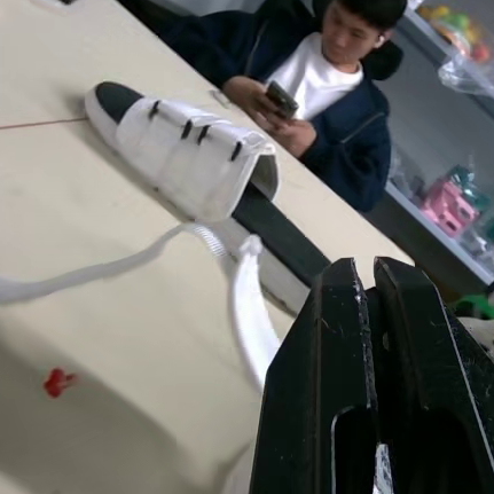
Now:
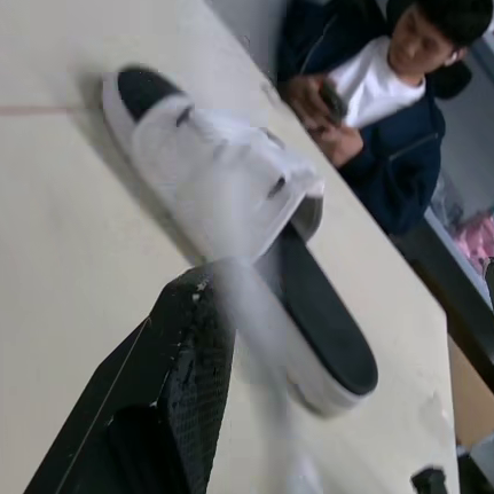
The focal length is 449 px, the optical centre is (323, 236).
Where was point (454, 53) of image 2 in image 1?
[381, 36]
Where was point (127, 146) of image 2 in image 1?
[114, 142]
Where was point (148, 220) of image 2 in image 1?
[142, 194]
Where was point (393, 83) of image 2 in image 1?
[332, 73]
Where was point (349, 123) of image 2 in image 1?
[299, 116]
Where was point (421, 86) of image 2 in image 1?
[358, 71]
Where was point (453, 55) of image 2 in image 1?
[380, 38]
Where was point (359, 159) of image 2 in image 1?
[315, 148]
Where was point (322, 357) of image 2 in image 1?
[298, 275]
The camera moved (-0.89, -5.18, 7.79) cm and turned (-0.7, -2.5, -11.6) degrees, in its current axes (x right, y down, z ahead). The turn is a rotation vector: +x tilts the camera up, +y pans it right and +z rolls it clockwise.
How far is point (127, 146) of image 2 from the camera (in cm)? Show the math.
In image 1: (114, 142)
Lens distortion: small
With the camera's turn undone = (114, 142) rotated by (0.7, 2.5, 11.6) degrees = (160, 100)
Shift in y = 100 - 146 = -46 px
Pixels from centre = 100 - 236 = -136 px
Depth = (focal length * move down - pixels from centre * move ahead) / shift = (449 * (-5.18) - (-136) * 7.79) / (-46) = (-2325.82 - (-1059.44)) / (-46) = -1266.38 / (-46) = 27.5 cm
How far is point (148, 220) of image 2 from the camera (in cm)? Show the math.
In image 1: (142, 194)
Lens distortion: small
With the camera's turn undone = (142, 194) rotated by (0.7, 2.5, 11.6) degrees = (176, 156)
Shift in y = 156 - 220 = -64 px
Pixels from centre = 156 - 236 = -80 px
Depth = (focal length * move down - pixels from centre * move ahead) / shift = (449 * (-5.18) - (-80) * 7.79) / (-64) = (-2325.82 - (-623.2)) / (-64) = -1702.62 / (-64) = 26.6 cm
